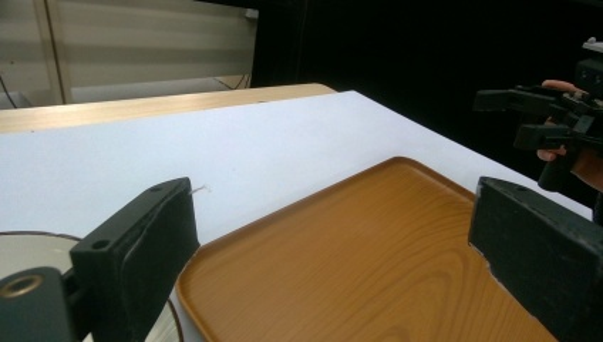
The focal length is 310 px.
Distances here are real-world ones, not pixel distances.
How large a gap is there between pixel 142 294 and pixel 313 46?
1.592 m

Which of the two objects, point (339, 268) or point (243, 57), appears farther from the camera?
point (243, 57)

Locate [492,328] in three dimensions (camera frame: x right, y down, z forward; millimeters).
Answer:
(157, 129, 252)

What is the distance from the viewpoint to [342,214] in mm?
330

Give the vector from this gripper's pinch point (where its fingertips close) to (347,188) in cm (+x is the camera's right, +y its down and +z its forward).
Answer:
(4.6, 1.4, 25.9)

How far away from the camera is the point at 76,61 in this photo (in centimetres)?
123.1

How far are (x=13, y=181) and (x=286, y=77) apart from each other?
1.411 m

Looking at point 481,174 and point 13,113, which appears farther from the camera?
point 481,174

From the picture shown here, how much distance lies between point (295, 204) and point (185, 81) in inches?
61.41

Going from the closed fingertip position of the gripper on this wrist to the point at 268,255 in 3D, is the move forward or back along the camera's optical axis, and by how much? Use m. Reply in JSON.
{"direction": "forward", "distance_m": 0.145}

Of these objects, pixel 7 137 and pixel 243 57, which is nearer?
pixel 7 137

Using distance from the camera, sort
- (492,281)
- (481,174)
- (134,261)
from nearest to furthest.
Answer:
(134,261) < (492,281) < (481,174)

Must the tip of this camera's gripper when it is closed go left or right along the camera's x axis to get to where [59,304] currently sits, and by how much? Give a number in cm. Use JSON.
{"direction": "left", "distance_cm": 5.0}

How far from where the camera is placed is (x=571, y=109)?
321 millimetres

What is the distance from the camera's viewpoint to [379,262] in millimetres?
283

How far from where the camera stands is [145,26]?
4.439ft

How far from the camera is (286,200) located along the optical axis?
0.332m

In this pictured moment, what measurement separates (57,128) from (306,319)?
1.078 feet

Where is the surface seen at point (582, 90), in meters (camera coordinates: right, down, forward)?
(0.298, -0.086, 0.326)

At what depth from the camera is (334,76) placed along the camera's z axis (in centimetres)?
148.2

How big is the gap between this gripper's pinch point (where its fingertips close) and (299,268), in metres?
0.160

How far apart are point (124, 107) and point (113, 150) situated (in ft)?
0.484

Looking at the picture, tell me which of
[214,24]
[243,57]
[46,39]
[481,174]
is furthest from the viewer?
[243,57]

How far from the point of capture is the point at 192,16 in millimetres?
1488

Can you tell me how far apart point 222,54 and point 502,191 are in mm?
1848

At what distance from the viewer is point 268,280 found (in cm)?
23.8

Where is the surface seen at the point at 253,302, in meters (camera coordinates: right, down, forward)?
(-0.034, 0.094, 0.219)
